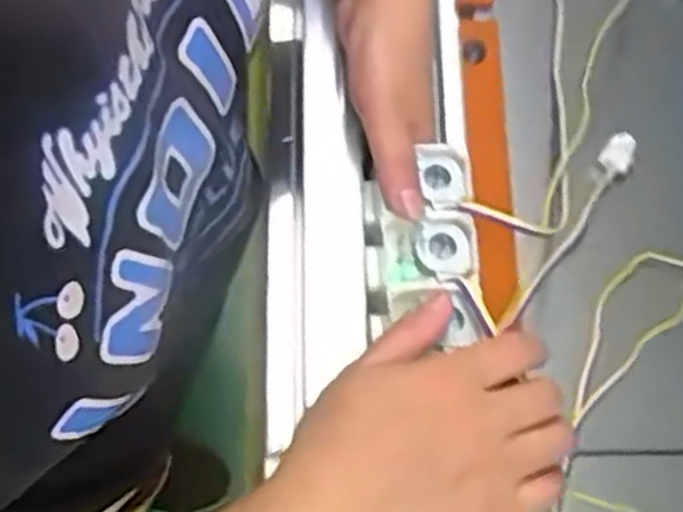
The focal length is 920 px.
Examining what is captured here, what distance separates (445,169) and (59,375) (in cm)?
22.2

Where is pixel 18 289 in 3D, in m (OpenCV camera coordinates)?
(-0.094, 0.010, 0.265)

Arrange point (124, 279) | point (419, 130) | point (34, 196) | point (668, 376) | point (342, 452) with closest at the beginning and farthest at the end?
point (34, 196)
point (124, 279)
point (342, 452)
point (419, 130)
point (668, 376)

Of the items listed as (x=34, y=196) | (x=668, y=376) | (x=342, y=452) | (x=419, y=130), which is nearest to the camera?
(x=34, y=196)

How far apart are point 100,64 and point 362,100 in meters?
0.166

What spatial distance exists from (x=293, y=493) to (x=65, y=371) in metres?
0.109

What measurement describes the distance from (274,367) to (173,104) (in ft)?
0.897

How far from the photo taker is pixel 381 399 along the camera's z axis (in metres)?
0.367

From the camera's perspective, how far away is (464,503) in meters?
0.354

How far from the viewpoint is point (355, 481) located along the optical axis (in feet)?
1.156

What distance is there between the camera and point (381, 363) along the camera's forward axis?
1.234 feet

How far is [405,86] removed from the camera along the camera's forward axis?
0.419m

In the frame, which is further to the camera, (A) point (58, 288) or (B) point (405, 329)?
(B) point (405, 329)

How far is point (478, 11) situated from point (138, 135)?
251 millimetres

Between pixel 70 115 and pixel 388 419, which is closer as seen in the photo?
pixel 70 115

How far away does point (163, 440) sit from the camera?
60.0 centimetres

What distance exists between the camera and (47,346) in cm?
27.8

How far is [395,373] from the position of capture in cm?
37.2

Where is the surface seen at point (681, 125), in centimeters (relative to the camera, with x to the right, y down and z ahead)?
(26.7, -10.3, 72.8)

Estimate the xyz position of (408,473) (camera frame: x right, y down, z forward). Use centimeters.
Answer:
(2.6, 8.4, 35.3)

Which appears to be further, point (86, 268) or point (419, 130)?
point (419, 130)

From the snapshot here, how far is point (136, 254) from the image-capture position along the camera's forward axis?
0.310 m
